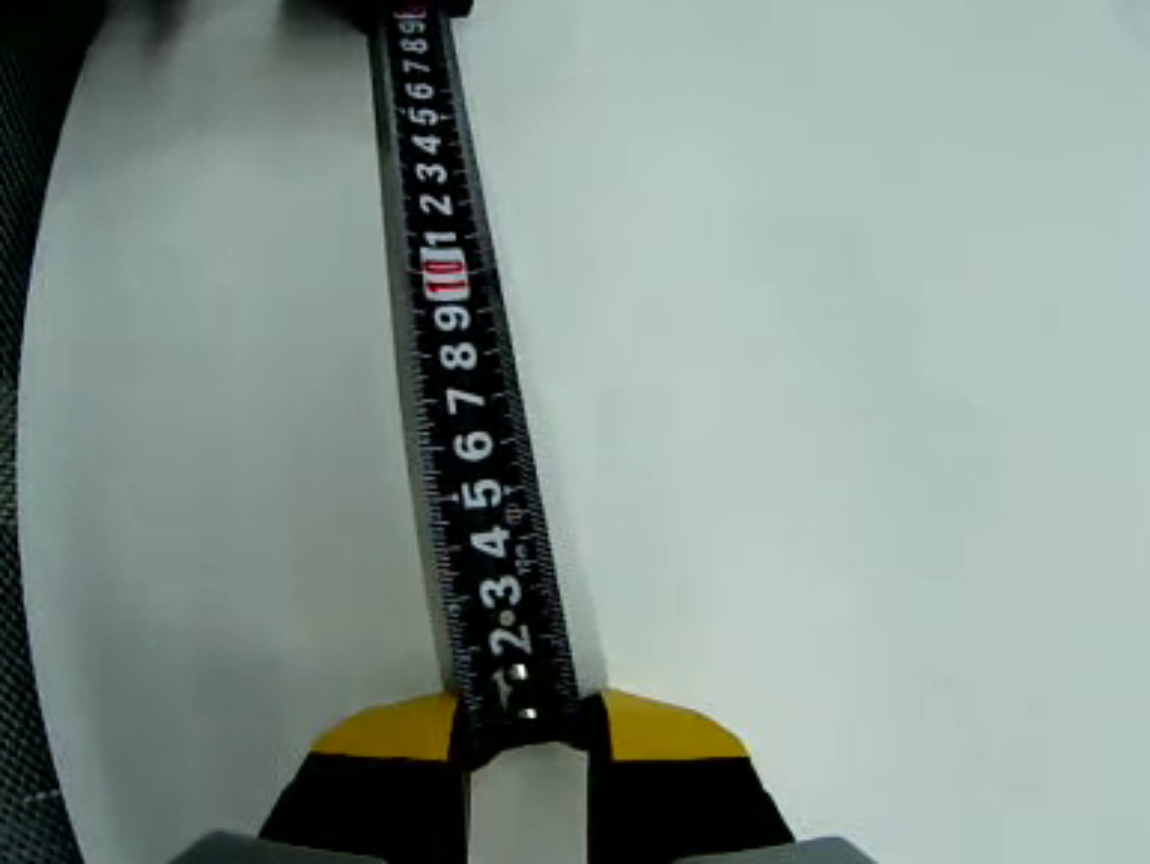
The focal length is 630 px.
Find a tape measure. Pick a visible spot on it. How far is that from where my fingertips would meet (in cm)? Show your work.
Where the fingertips would meet: pixel (549, 669), depth ≈ 12.5 cm
Tape measure: pixel (475, 475), depth ≈ 11.9 cm
Ahead = object depth - fingertip depth = 11.9 - 12.5 = -0.6 cm
Right of the fingertips ≈ -1.5 cm
Down from the fingertips ≈ -4.4 cm
Distance = √(ahead² + right² + down²) = √((-0.6)² + (-1.5)² + (-4.4)²) = 4.7 cm
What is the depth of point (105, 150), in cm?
16.2
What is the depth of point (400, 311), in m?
0.14
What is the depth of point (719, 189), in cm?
15.7
